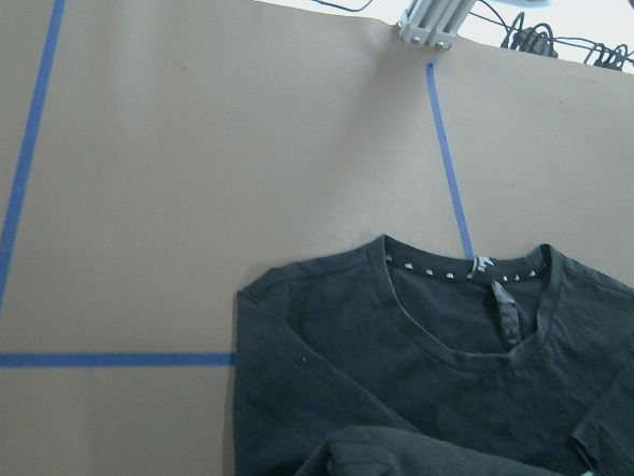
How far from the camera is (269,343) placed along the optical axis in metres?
0.40

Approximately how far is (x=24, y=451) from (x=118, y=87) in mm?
315

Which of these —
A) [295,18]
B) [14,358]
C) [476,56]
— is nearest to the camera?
[14,358]

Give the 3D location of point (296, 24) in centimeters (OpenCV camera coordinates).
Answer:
(-2.3, -24.2, 57.0)

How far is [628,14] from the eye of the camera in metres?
0.99

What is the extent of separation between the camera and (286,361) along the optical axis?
39.2cm

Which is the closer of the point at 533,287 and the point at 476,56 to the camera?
the point at 533,287

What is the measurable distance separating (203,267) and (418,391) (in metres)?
0.20

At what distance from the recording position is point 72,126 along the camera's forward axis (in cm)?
43.8

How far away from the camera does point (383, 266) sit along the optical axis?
17.69 inches

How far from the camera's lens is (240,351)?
0.39 metres

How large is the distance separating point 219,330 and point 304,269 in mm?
89

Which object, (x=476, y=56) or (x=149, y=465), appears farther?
(x=476, y=56)

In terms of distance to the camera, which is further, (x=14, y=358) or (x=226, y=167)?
(x=226, y=167)

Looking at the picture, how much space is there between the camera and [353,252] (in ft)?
1.49

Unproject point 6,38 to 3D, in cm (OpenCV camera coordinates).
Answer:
(-28.5, -18.4, 46.1)

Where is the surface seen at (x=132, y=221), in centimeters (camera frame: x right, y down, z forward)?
(-15.2, -1.4, 41.4)

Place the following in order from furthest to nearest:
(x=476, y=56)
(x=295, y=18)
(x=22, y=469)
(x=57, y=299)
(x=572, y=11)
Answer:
1. (x=572, y=11)
2. (x=476, y=56)
3. (x=295, y=18)
4. (x=57, y=299)
5. (x=22, y=469)

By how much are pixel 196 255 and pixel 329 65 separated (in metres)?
0.27

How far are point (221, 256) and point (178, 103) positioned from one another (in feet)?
0.54

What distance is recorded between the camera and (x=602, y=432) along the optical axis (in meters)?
0.44

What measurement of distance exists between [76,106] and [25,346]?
0.22 meters

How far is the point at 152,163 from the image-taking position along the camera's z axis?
443mm
